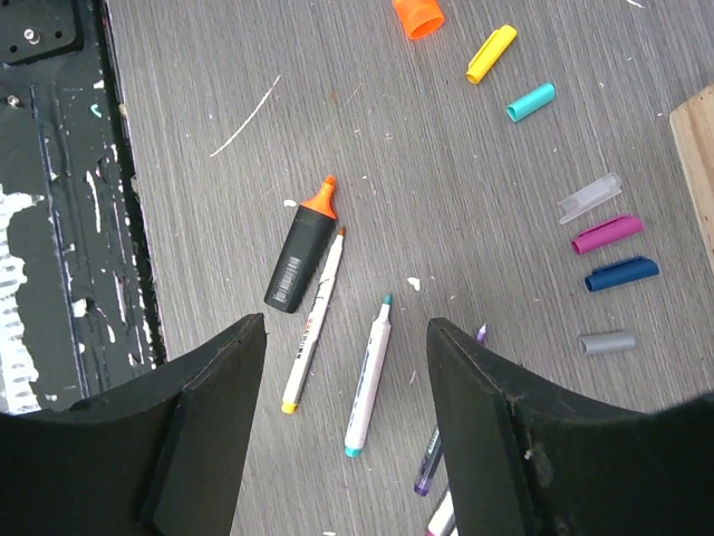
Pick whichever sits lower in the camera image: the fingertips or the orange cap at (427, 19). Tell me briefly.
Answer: In the camera image, the fingertips appear lower than the orange cap at (427, 19).
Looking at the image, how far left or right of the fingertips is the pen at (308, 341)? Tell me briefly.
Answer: Close to 2.7 centimetres to the left.
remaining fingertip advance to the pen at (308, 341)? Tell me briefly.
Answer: 7.7 centimetres in the pointing direction.
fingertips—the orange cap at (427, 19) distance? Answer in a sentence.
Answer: I estimate 24.8 centimetres.
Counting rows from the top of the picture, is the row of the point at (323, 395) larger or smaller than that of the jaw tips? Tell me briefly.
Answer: The row number is larger for the point at (323, 395).
